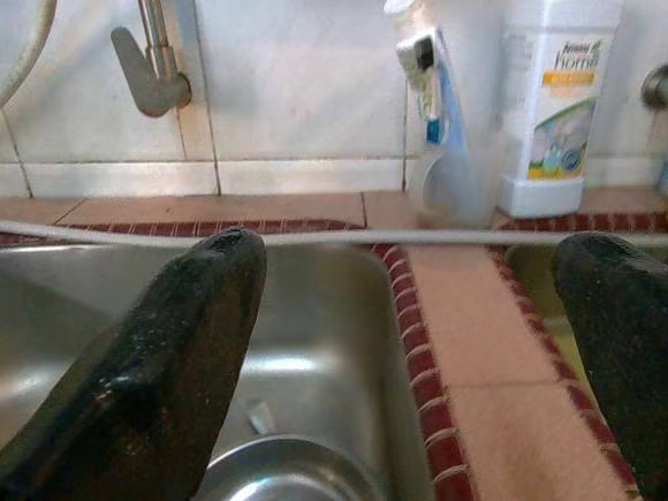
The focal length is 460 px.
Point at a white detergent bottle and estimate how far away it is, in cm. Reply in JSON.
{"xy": [561, 22], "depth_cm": 35.6}
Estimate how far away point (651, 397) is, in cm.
6.9
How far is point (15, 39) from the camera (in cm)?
41.2
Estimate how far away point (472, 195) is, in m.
0.38
